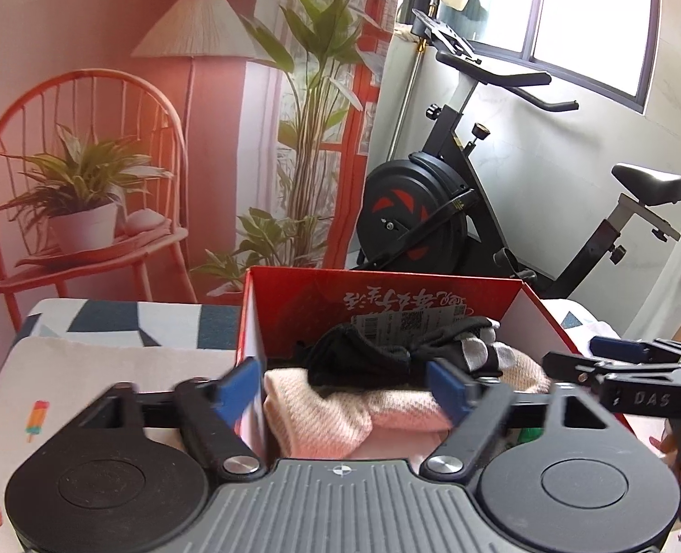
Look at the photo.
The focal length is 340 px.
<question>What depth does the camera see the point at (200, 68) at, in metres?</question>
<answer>Seen from the camera, the point at (200, 68) lies at a depth of 0.504 metres.</answer>
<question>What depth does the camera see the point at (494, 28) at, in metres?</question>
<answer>Seen from the camera, the point at (494, 28) lies at a depth of 1.076 metres.</answer>
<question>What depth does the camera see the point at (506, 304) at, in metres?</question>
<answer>Seen from the camera, the point at (506, 304) lies at a depth of 0.372 metres.</answer>
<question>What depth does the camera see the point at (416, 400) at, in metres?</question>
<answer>Seen from the camera, the point at (416, 400) lies at a depth of 0.237 metres.</answer>
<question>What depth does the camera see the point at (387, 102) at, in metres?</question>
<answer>Seen from the camera, the point at (387, 102) lies at a depth of 1.280 metres.</answer>
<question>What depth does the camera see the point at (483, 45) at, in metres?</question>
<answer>Seen from the camera, the point at (483, 45) lies at a depth of 1.124 metres.</answer>
